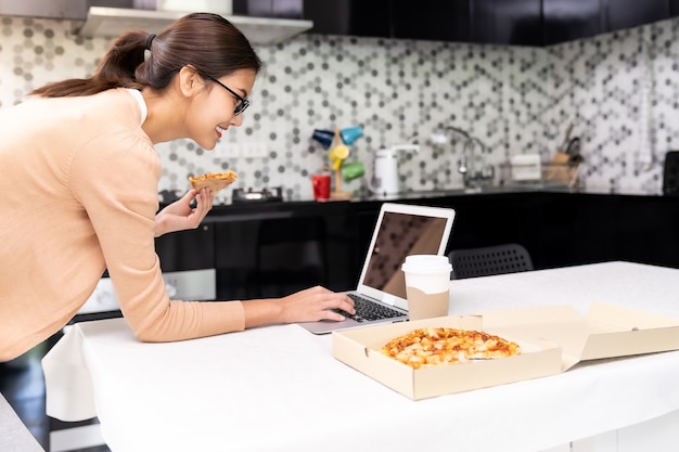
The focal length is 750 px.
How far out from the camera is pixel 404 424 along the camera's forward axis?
41.6 inches

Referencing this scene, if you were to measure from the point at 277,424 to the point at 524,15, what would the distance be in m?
4.09

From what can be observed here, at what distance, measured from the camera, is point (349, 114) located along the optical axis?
4504 mm

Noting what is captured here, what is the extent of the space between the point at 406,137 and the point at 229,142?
3.79 feet

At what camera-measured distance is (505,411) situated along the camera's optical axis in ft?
3.70

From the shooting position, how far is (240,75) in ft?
5.70

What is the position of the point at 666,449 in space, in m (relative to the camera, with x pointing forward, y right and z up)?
(1.35, 0.59, -0.41)

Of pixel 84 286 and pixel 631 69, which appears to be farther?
pixel 631 69

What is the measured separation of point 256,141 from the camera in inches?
167

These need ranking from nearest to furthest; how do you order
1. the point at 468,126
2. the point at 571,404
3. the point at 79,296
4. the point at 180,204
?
the point at 571,404 < the point at 79,296 < the point at 180,204 < the point at 468,126

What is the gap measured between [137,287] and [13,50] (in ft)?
9.12

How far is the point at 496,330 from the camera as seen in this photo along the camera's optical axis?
56.9 inches

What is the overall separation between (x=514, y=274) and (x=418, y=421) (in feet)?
4.08

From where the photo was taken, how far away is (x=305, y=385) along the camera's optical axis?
3.96ft

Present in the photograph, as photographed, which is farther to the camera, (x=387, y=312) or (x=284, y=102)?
(x=284, y=102)

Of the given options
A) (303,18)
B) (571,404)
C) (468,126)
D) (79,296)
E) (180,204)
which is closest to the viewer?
(571,404)

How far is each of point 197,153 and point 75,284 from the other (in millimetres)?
2622

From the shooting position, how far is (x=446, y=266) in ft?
5.24

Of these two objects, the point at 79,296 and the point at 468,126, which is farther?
the point at 468,126

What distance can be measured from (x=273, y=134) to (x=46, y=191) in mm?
2847

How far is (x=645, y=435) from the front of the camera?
1337 millimetres

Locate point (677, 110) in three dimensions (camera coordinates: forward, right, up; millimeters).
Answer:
(4262, 1930, 663)

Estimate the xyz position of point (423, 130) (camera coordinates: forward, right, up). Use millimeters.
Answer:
(4754, 536, 608)
